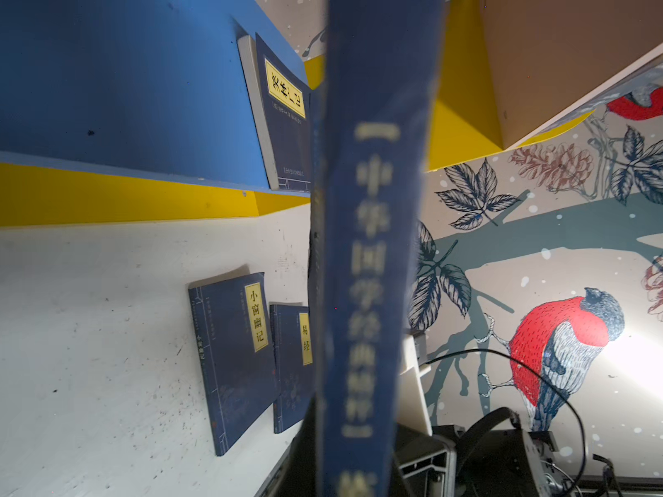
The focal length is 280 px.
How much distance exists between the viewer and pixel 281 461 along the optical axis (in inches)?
17.71

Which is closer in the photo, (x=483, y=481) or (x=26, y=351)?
(x=26, y=351)

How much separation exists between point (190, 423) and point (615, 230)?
0.863 metres

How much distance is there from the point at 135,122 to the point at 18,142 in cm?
5.2

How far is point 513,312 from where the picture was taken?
2.225 feet

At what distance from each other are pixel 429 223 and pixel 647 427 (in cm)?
62.7

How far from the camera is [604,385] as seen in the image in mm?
624

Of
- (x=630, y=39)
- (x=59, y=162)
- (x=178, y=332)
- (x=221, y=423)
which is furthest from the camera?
(x=221, y=423)

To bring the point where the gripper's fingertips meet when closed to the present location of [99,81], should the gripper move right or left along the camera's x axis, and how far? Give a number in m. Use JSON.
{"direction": "left", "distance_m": 0.110}

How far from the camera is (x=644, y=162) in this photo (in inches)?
23.10

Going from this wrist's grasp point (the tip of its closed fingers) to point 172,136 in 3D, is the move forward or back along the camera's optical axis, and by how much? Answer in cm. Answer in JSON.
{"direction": "forward", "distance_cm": 7.3}

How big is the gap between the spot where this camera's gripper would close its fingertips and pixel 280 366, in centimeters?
41.0

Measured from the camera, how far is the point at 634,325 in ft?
1.963

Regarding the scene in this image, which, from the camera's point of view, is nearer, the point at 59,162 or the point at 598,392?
the point at 59,162

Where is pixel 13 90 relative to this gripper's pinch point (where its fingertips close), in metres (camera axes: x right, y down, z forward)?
(-0.117, -0.102, 0.008)

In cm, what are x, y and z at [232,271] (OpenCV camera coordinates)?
(-14.5, 3.0, 41.6)

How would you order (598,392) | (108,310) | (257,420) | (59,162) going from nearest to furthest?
(59,162) < (108,310) < (257,420) < (598,392)

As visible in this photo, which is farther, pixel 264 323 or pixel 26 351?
pixel 264 323

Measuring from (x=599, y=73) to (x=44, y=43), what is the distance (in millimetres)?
291

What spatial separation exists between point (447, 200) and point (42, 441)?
0.769 m

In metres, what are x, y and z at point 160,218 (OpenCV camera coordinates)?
(-0.183, -0.031, 0.305)

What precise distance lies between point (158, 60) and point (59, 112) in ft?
0.243

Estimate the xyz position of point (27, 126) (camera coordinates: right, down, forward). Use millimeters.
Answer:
(-112, -42, 105)

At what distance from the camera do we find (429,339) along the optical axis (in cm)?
75.0

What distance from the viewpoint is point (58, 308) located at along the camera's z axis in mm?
221

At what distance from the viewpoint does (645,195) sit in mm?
586

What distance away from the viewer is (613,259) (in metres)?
0.606
